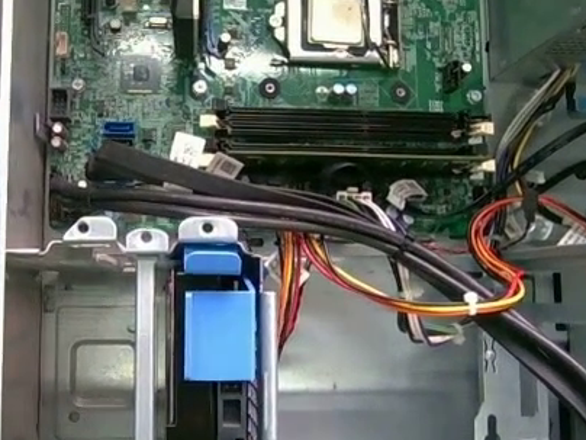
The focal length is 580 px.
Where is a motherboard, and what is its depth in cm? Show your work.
Pixel: (269, 35)
Endpoints: (51, 53), (482, 53)
Size in the image = 482 - 51 = 431 px
Physical size ≈ 24.5 cm
Distance = focal length · physical size / size in the image = 580 · 24.5 / 431 = 33.0 cm
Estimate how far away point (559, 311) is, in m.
0.265
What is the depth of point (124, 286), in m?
0.315
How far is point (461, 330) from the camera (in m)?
0.293
